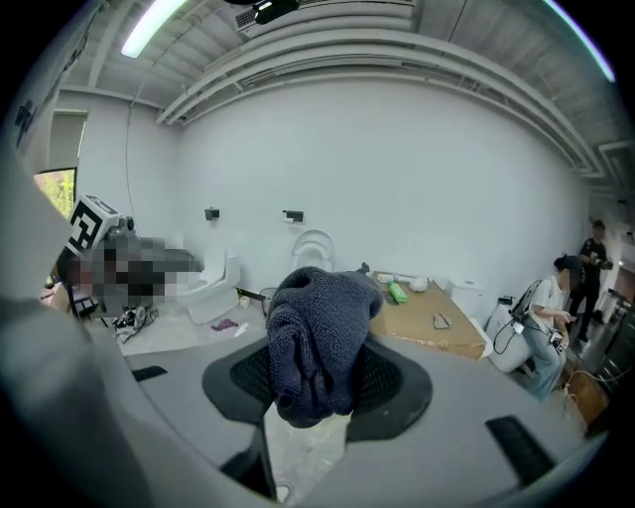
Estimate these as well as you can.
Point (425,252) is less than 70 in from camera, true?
Yes
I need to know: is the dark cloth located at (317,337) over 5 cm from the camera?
Yes
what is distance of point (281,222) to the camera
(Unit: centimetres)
Approx. 141.4 cm
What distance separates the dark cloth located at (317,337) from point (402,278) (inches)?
Approx. 49.3 in
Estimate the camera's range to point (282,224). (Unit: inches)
Approx. 55.8 in
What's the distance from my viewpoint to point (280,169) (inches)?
Approx. 50.6 in
